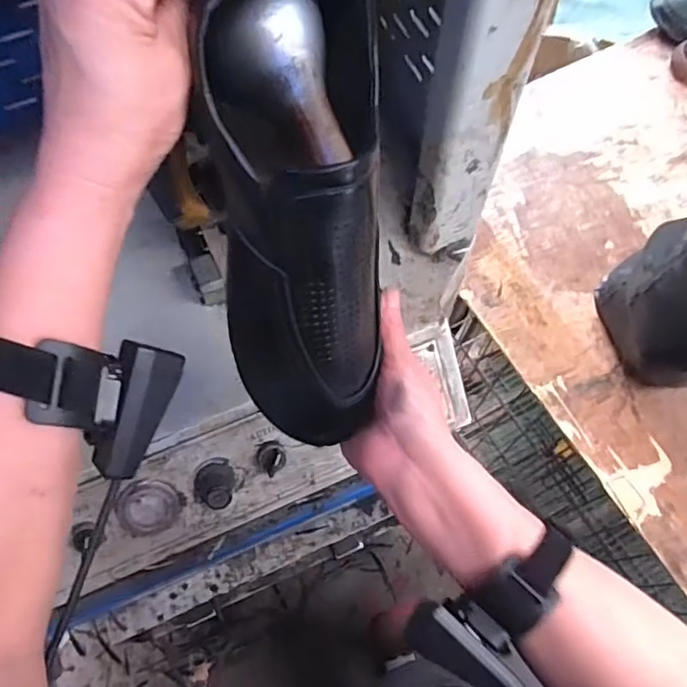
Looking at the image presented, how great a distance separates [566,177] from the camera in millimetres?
926

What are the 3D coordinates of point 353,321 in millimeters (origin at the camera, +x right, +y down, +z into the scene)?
(5, -11, 335)

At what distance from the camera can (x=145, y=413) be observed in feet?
0.96

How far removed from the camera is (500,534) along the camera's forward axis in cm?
32.0

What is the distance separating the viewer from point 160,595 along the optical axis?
1039 millimetres

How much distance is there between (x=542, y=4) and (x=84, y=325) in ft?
1.22

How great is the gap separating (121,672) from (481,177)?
120.1 cm

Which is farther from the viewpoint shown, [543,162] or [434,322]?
[543,162]

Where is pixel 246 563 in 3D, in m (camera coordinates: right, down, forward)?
(-0.185, 0.422, 1.072)

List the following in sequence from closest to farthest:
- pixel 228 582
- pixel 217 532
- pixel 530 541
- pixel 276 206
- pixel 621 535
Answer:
pixel 276 206
pixel 530 541
pixel 217 532
pixel 621 535
pixel 228 582

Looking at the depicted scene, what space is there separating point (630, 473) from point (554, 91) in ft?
2.00

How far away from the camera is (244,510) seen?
584mm

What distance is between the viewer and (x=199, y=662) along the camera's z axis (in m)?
1.17

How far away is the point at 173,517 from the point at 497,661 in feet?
1.16

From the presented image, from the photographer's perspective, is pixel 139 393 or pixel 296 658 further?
pixel 296 658

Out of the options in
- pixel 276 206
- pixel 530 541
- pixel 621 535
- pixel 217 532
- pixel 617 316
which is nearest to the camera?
pixel 276 206

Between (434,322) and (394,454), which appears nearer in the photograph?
(394,454)

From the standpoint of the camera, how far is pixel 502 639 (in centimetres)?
32.2

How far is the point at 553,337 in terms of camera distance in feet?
2.64

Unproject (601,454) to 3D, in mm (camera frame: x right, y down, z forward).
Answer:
(327, 144, 734)

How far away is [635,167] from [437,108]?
585 millimetres

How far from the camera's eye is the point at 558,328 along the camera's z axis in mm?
811

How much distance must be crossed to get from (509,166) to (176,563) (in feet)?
2.43
